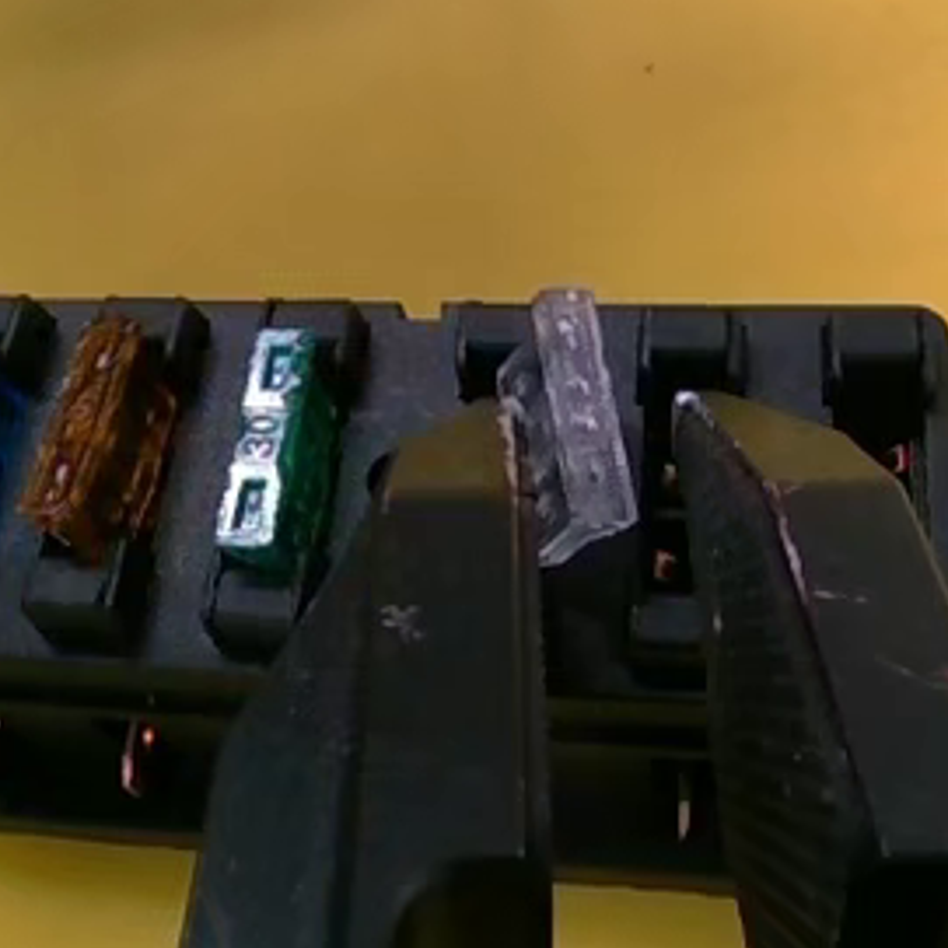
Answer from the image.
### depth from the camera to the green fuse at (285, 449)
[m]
0.113 meters

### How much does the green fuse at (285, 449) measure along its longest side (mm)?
21 millimeters

